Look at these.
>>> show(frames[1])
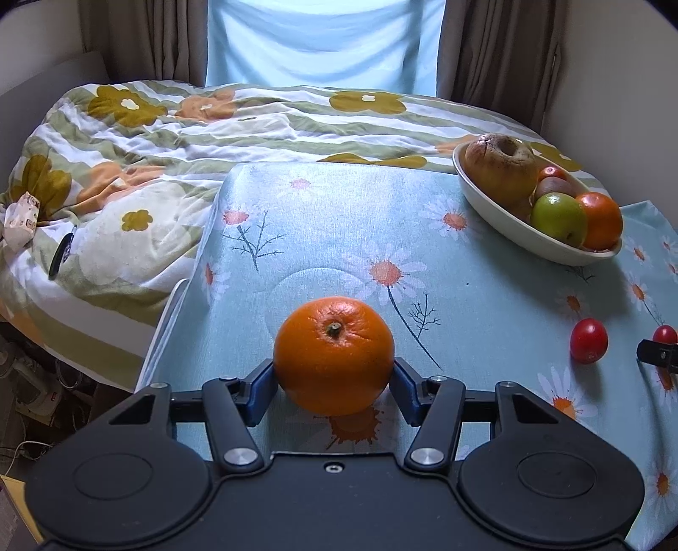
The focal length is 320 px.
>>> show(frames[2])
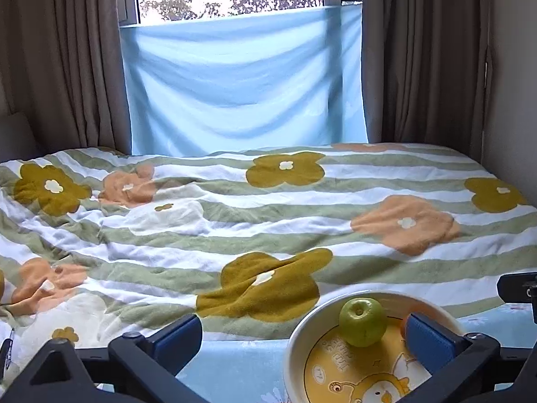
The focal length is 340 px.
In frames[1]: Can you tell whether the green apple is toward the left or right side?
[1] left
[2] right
2
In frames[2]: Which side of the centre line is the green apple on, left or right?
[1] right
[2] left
1
